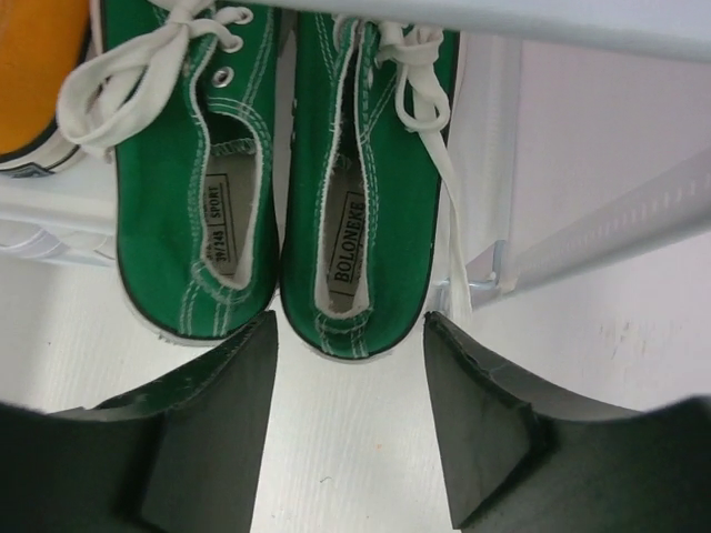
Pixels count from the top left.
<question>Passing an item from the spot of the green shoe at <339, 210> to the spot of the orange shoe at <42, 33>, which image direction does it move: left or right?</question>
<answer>Left</answer>
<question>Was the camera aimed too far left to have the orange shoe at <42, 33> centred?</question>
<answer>No</answer>
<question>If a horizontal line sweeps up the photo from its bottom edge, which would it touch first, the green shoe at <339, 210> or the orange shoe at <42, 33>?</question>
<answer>The green shoe</answer>
